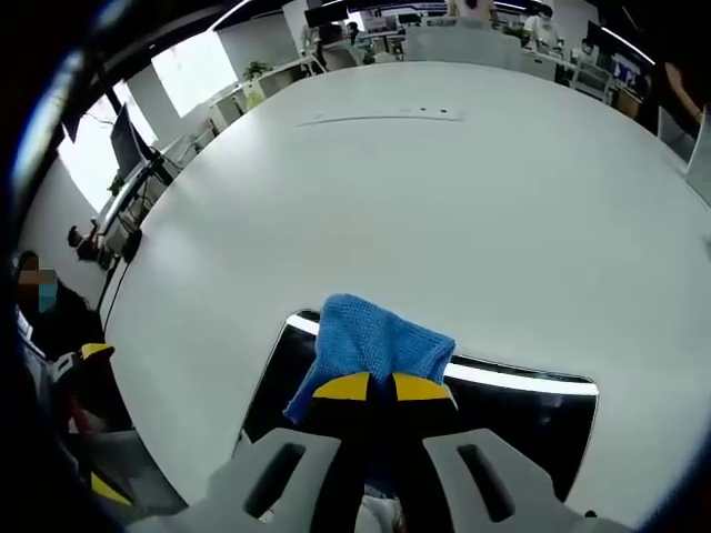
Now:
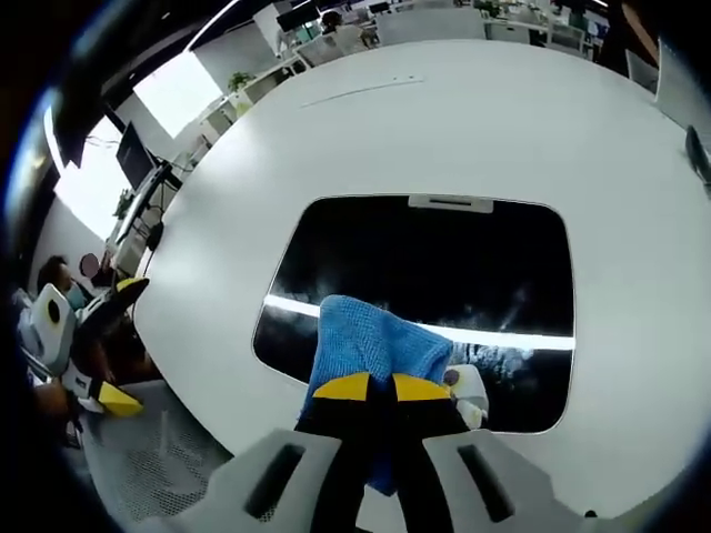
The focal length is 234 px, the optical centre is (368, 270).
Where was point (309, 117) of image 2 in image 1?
[308, 143]
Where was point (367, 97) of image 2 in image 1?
[382, 130]
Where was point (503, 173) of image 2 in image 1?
[544, 319]
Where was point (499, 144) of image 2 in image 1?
[546, 262]
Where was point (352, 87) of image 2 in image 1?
[367, 110]
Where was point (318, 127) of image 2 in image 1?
[315, 163]
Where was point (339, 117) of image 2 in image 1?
[343, 154]
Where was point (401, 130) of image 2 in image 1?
[422, 205]
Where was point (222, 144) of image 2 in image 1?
[214, 148]
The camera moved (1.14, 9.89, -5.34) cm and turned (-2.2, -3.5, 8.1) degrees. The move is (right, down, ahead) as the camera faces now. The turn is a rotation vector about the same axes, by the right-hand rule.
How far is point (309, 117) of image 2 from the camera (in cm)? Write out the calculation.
Same point in image 1: (308, 143)
Lens distortion: too large to triangulate
Estimated depth ≈ 37.8 cm
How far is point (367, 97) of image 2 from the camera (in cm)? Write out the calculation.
Same point in image 1: (382, 130)
Lens distortion: too large to triangulate
Estimated depth ≈ 34.5 cm
